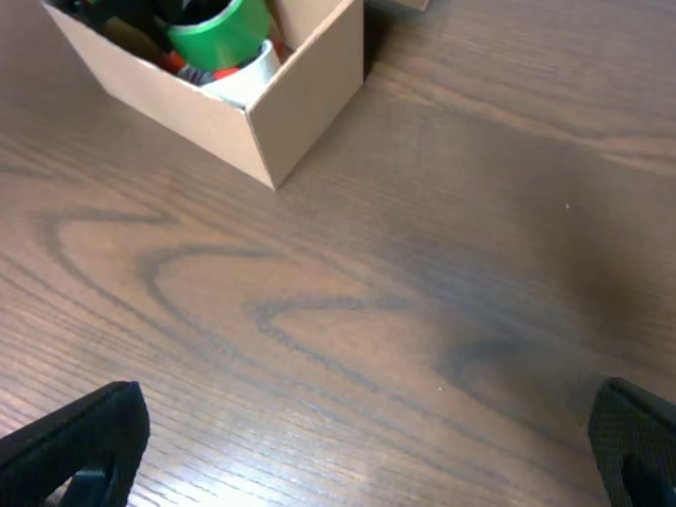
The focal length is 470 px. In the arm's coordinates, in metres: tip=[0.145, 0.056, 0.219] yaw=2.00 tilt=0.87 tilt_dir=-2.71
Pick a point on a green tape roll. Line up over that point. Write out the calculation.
Green tape roll: at (217, 44)
Spot straight below the gripper: (369, 449)
Gap right in the image ≈ -0.110 m
Gap up in the image ≈ 0.264 m
Image right, in the arm's axes = (cos(yaw), sin(yaw)) = (cos(2.00), sin(2.00)) = (-0.416, 0.909)
Image up, in the arm's axes = (-sin(yaw), cos(yaw)) = (-0.909, -0.416)
Move = gap right · image right + gap up · image up = -0.110 · (-0.416, 0.909) + 0.264 · (-0.909, -0.416) = (-0.194, -0.210) m
Goal = tip + move = (0.145, 0.056) + (-0.194, -0.210) = (-0.049, -0.154) m
Length of the move = √((-0.194)² + (-0.210)²) = 0.286 m
Lined up to begin with (within 0.02 m)? 0.286 ≥ 0.02, so no
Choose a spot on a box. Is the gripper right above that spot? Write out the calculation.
Box: at (262, 136)
Spot straight below the gripper: (369, 449)
Gap right in the image ≈ -0.073 m
Gap up in the image ≈ 0.192 m
Image right, in the arm's axes = (cos(yaw), sin(yaw)) = (cos(2.00), sin(2.00)) = (-0.416, 0.909)
Image up, in the arm's axes = (-sin(yaw), cos(yaw)) = (-0.909, -0.416)
Move = gap right · image right + gap up · image up = -0.073 · (-0.416, 0.909) + 0.192 · (-0.909, -0.416) = (-0.144, -0.146) m
Goal = tip + move = (0.145, 0.056) + (-0.144, -0.146) = (0.001, -0.090) m
Length of the move = √((-0.144)² + (-0.146)²) = 0.205 m
Lined up (within 0.02 m)? 0.205 ≥ 0.02, so no
